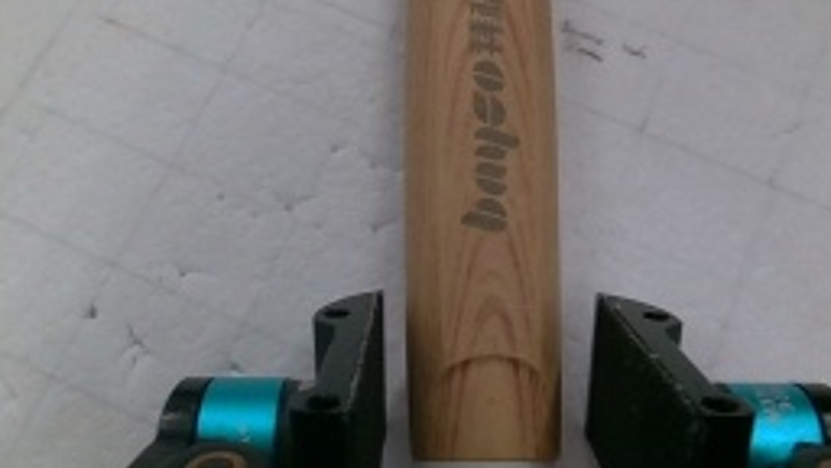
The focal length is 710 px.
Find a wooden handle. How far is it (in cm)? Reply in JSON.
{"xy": [482, 82], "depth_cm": 10.2}
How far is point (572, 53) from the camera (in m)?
0.125
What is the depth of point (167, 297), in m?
0.114
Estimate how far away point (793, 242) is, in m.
0.118
